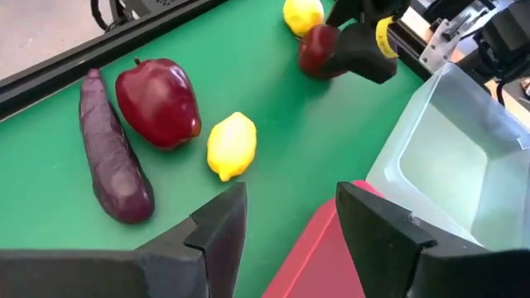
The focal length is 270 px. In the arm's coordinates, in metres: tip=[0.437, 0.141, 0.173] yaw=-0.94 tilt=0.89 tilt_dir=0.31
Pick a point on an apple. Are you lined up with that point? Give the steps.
Apple: at (157, 101)
Going straight down, the gripper lands at: (214, 252)
Offset right in the image ≈ -0.069 m
Offset up in the image ≈ 0.110 m
Image right, in the arm's axes = (cos(yaw), sin(yaw)) = (cos(-0.94), sin(-0.94)) = (0.590, -0.808)
Image up, in the arm's axes = (-sin(yaw), cos(yaw)) = (0.808, 0.590)
Move = offset right · image right + offset up · image up = -0.069 · (0.590, -0.808) + 0.110 · (0.808, 0.590) = (0.048, 0.121) m
New position = tip + move = (0.437, 0.141) + (0.048, 0.121) = (0.485, 0.262) m
Distance to move = √(0.048² + 0.121²) = 0.130 m
Lined up (within 0.02 m)? 0.130 ≥ 0.02, so no
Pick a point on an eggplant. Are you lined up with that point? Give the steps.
Eggplant: at (115, 157)
Going straight down, the gripper lands at: (214, 252)
Offset right in the image ≈ -0.094 m
Offset up in the image ≈ 0.063 m
Image right, in the arm's axes = (cos(yaw), sin(yaw)) = (cos(-0.94), sin(-0.94)) = (0.590, -0.808)
Image up, in the arm's axes = (-sin(yaw), cos(yaw)) = (0.808, 0.590)
Move = offset right · image right + offset up · image up = -0.094 · (0.590, -0.808) + 0.063 · (0.808, 0.590) = (-0.005, 0.113) m
New position = tip + move = (0.437, 0.141) + (-0.005, 0.113) = (0.432, 0.254) m
Distance to move = √((-0.005)² + 0.113²) = 0.113 m
Lined up (within 0.02 m)? 0.113 ≥ 0.02, so no
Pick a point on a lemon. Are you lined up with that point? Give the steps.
Lemon: at (230, 145)
Going straight down, the gripper lands at: (214, 252)
Offset right in the image ≈ -0.001 m
Offset up in the image ≈ 0.089 m
Image right, in the arm's axes = (cos(yaw), sin(yaw)) = (cos(-0.94), sin(-0.94)) = (0.590, -0.808)
Image up, in the arm's axes = (-sin(yaw), cos(yaw)) = (0.808, 0.590)
Move = offset right · image right + offset up · image up = -0.001 · (0.590, -0.808) + 0.089 · (0.808, 0.590) = (0.071, 0.053) m
New position = tip + move = (0.437, 0.141) + (0.071, 0.053) = (0.508, 0.194) m
Distance to move = √(0.071² + 0.053²) = 0.089 m
Lined up (within 0.02 m)? 0.089 ≥ 0.02, so no
